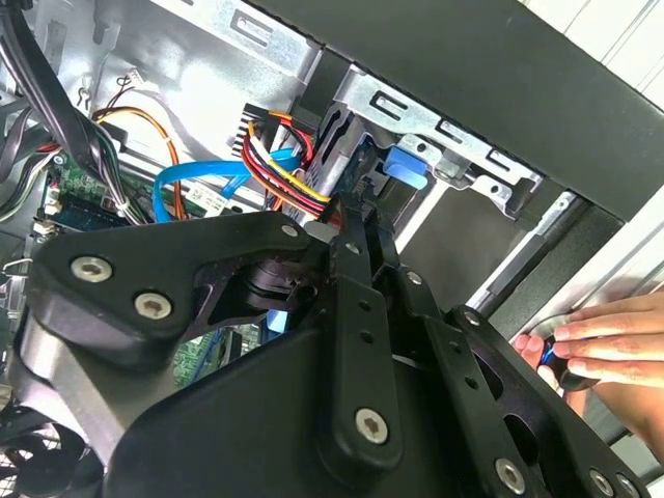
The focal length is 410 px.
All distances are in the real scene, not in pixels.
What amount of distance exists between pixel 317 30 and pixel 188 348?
1.112 feet

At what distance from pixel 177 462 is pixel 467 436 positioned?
4.6 centimetres

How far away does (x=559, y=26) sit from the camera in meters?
0.28

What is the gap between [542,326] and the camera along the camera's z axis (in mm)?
424

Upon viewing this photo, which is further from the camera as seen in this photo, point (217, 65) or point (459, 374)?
point (217, 65)

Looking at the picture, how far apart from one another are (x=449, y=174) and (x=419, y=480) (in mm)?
125

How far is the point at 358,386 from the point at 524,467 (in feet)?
0.10

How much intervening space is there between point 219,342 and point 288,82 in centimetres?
22.1

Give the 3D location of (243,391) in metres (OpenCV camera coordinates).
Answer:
(-0.014, 0.023, 0.066)

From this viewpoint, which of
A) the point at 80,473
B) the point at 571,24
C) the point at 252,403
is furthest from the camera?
the point at 80,473

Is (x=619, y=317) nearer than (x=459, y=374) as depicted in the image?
No

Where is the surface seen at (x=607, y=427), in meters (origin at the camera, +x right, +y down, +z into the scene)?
(1.405, 0.916, 2.059)

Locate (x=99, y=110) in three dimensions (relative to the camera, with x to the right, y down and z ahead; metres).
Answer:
(-0.151, -0.090, 0.267)

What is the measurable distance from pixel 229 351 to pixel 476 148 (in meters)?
0.26

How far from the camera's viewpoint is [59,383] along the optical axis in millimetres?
66

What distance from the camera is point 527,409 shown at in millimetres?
96

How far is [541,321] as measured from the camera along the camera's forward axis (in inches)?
16.74

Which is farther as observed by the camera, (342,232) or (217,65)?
(217,65)

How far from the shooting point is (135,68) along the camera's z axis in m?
0.27

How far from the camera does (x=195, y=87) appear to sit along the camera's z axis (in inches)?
11.04

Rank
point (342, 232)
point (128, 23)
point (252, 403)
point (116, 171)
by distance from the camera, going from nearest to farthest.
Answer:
point (252, 403), point (342, 232), point (116, 171), point (128, 23)

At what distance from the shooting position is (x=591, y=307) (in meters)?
0.40

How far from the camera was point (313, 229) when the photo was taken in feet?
0.41
